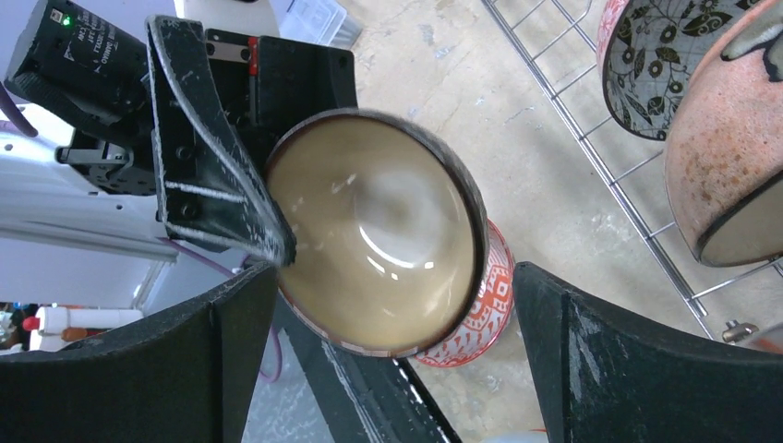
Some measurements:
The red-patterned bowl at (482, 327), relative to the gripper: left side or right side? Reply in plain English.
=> Measured against the claw, the red-patterned bowl at (482, 327) lies right.
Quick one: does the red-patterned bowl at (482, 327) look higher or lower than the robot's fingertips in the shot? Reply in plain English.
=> In the shot, the red-patterned bowl at (482, 327) appears lower than the robot's fingertips.
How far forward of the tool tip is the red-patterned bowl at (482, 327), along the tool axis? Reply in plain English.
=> Along where the gripper points, the separation between its tips and the red-patterned bowl at (482, 327) is 3.2 cm.
